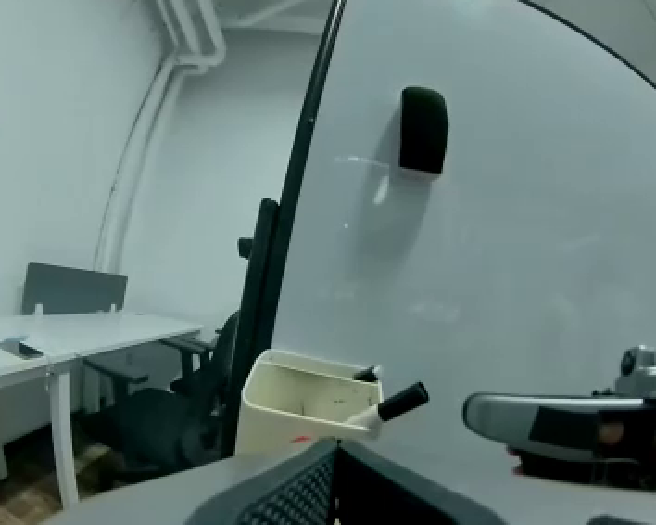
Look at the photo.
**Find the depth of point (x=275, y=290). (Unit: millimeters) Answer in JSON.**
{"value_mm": 309}

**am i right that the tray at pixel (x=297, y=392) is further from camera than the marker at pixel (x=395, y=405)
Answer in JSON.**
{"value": true}

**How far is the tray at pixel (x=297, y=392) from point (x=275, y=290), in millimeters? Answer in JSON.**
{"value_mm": 116}

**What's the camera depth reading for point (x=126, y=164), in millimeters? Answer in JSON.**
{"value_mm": 1703}

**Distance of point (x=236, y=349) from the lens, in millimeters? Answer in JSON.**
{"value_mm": 291}

